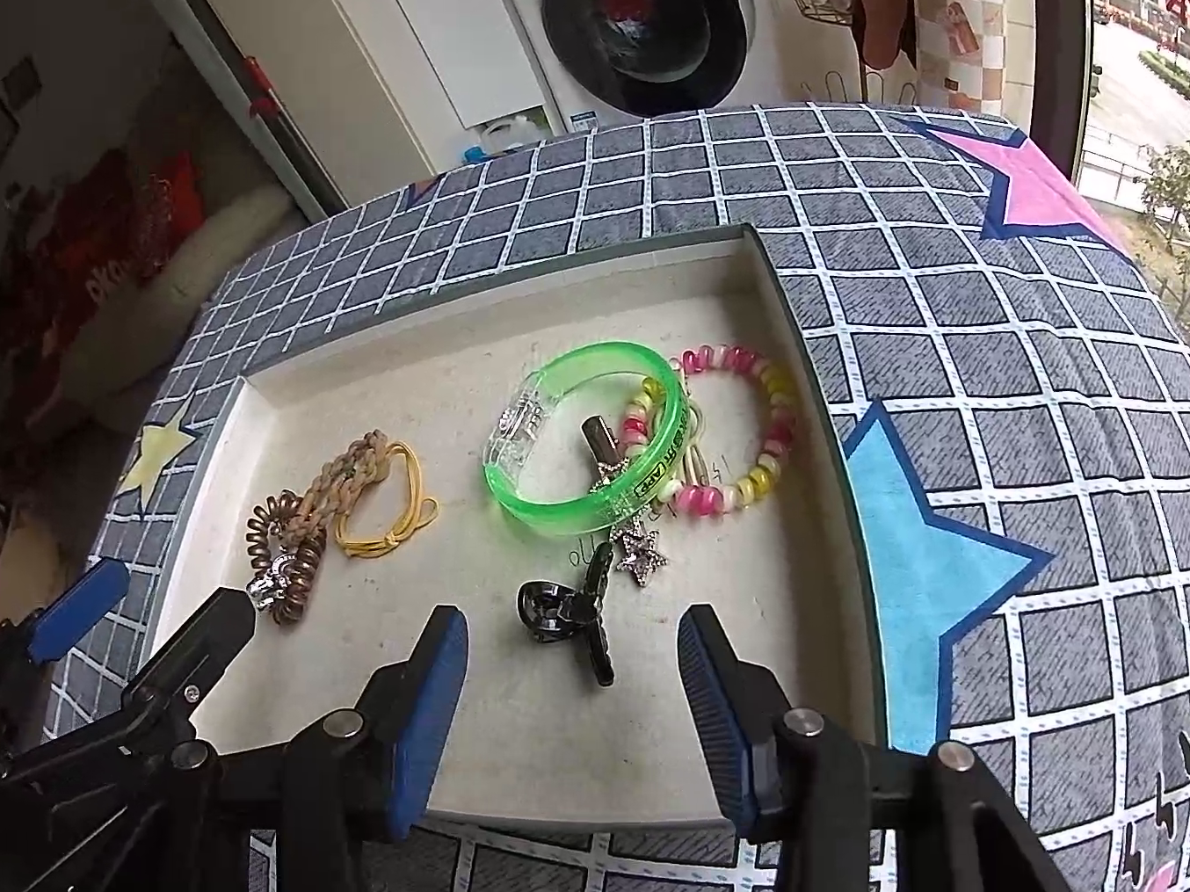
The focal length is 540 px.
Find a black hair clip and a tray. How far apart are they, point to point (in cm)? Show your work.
Black hair clip: at (557, 612), depth ≈ 15.5 cm
Tray: at (542, 746), depth ≈ 15.3 cm
Offset in the image plane ≈ 4.3 cm
Depth offset = 15.5 − 15.3 = 0.2 cm
Distance = √(offset in the image plane² + depth offset²) = √(4.3² + 0.2²) = 4.3 cm
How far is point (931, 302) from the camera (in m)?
0.190
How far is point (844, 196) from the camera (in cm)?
24.1
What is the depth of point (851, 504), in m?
0.127
